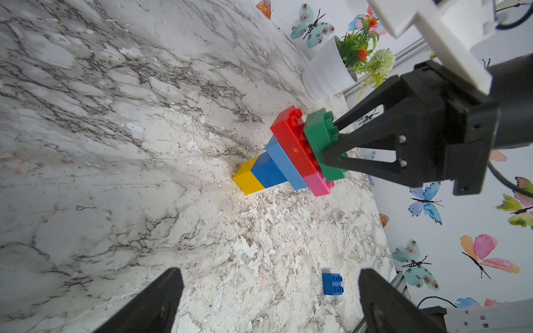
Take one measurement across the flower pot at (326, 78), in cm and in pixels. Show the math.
Physical span ~ 10.8 cm
Opposite edges: (302, 78), (342, 61)
Apparent span = sqrt((342 - 302)**2 + (78 - 61)**2) = 43 px
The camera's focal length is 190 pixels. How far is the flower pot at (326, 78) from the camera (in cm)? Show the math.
Distance from the camera = focal length * physical span / apparent span = 190 * 10.8 / 43 = 47.7 cm
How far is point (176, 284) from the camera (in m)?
0.09
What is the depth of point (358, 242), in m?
0.48
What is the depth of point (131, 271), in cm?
15.7
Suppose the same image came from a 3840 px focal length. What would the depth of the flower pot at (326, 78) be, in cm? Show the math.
Distance from the camera = focal length * physical span / apparent span = 3840 * 10.8 / 43 = 964.5 cm
